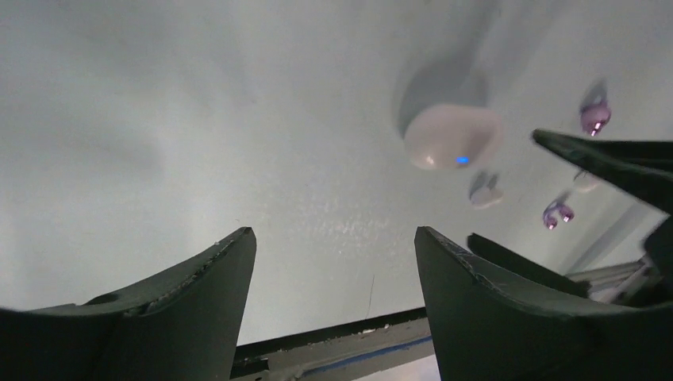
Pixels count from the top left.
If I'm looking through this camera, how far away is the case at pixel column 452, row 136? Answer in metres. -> 0.22 m.
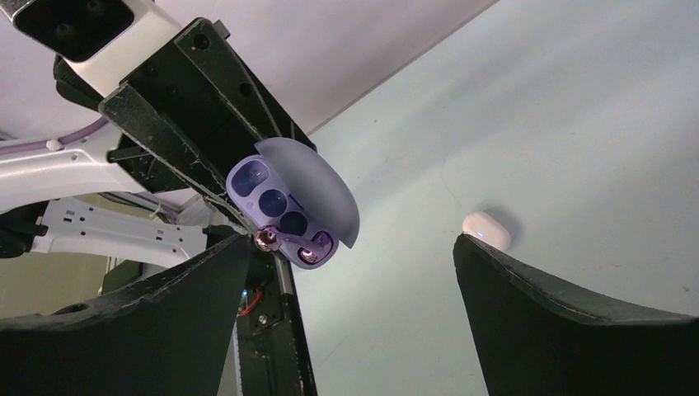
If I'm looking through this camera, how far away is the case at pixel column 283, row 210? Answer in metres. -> 0.16 m.
